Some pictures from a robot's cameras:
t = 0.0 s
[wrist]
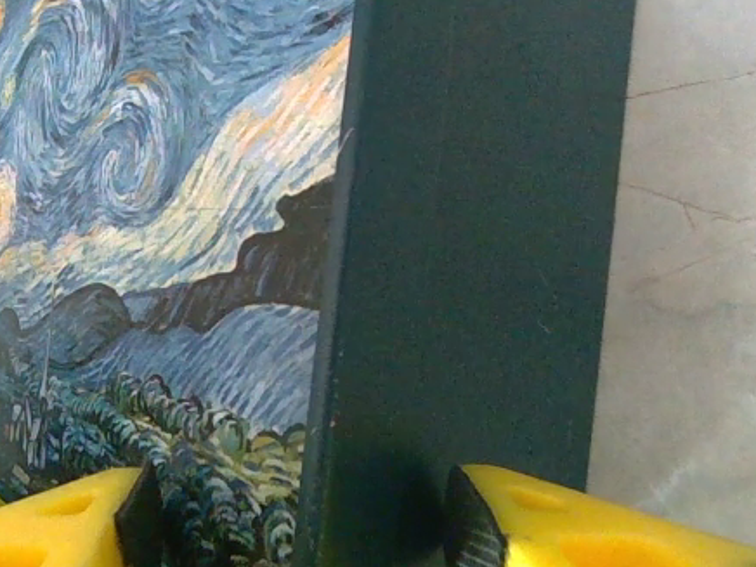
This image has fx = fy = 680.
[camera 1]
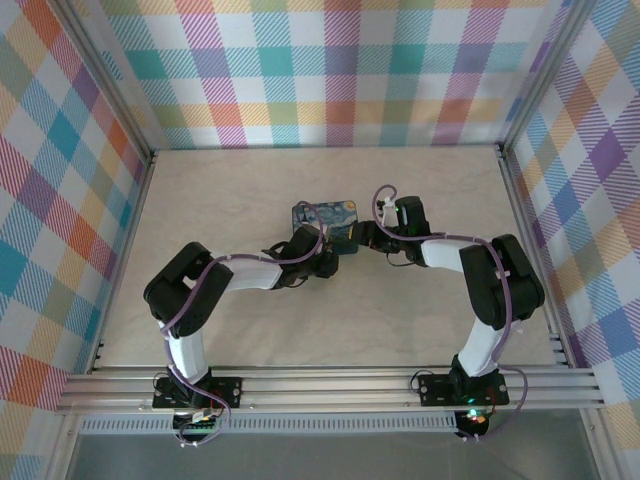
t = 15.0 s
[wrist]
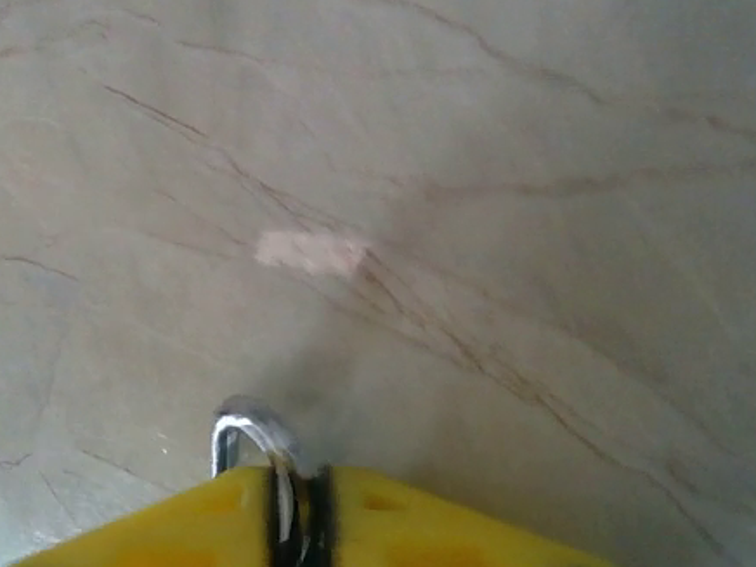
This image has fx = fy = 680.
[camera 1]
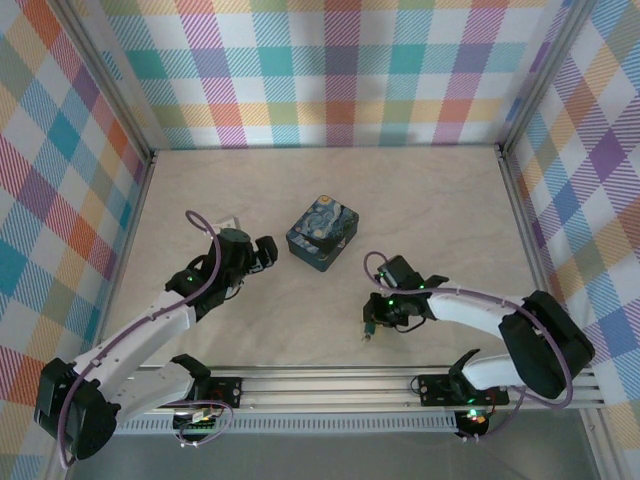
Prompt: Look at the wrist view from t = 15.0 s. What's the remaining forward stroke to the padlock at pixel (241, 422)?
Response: 0.4 inches.

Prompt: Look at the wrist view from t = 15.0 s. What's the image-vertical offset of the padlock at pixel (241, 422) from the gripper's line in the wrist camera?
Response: 0.2 inches up.

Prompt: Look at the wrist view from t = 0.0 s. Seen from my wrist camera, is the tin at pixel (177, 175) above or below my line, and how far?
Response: 1.4 inches up.

